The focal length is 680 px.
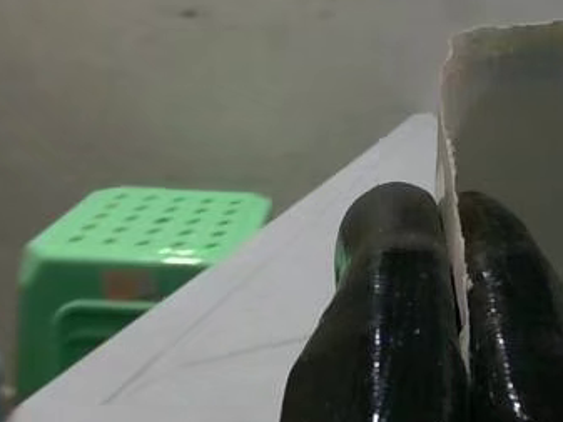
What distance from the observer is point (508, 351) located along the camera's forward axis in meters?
0.060

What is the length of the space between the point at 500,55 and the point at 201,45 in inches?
36.92

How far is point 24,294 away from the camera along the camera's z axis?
0.838 m

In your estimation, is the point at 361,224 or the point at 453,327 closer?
the point at 453,327

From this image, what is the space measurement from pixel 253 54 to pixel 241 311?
0.695m

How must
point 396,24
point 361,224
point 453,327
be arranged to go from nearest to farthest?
point 453,327 < point 361,224 < point 396,24

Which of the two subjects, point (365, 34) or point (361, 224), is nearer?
point (361, 224)

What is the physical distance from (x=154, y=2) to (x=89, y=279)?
438 mm

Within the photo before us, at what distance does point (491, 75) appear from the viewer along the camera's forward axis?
114 millimetres

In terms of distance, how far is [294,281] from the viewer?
38.6cm

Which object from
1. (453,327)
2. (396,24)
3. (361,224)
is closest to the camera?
(453,327)

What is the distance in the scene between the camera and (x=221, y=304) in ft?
1.173

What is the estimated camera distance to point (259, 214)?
89.0 cm

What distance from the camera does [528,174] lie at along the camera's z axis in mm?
117

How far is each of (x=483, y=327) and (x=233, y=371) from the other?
0.244 metres

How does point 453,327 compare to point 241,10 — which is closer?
point 453,327

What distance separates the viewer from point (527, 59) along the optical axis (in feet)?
0.367

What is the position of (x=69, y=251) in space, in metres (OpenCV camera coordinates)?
(-0.241, 0.045, 0.828)

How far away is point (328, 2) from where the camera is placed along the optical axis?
928 millimetres

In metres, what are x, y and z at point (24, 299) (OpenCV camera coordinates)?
(-0.292, 0.101, 0.838)

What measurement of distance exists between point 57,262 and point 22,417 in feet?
1.891

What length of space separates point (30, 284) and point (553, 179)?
794 mm

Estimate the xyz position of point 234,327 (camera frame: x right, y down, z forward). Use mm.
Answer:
(-21, 56, 334)
